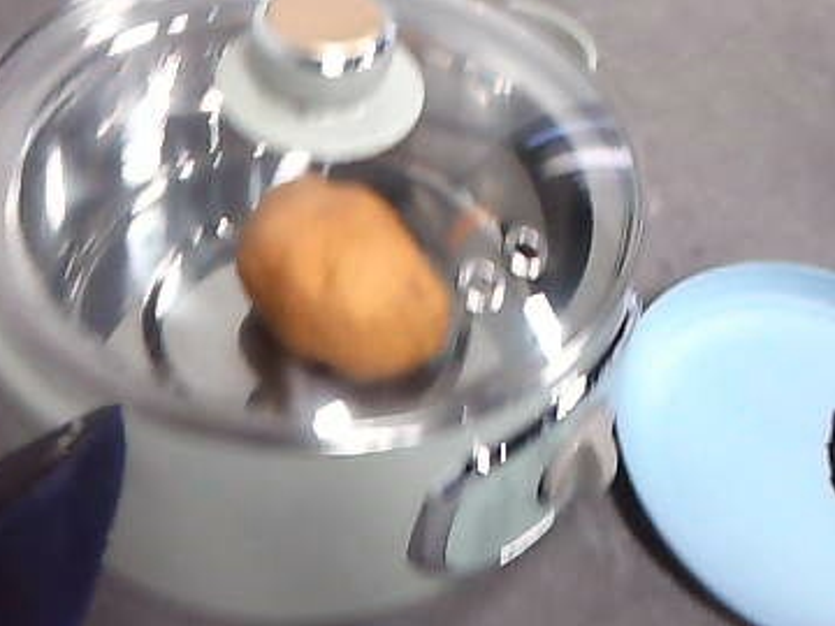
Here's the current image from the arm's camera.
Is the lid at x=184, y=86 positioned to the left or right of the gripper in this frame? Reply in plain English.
The lid at x=184, y=86 lies to the gripper's left.
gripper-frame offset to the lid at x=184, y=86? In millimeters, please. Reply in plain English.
Measured from the fingertips in the tool frame, the lid at x=184, y=86 lies 122mm left, 27mm down and 306mm forward.
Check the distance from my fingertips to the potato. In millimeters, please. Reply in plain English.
The separation between the fingertips and the potato measures 259mm.
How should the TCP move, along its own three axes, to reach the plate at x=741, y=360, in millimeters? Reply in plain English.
Measured from the fingertips in gripper coordinates, the plate at x=741, y=360 lies 125mm right, 171mm down and 341mm forward.
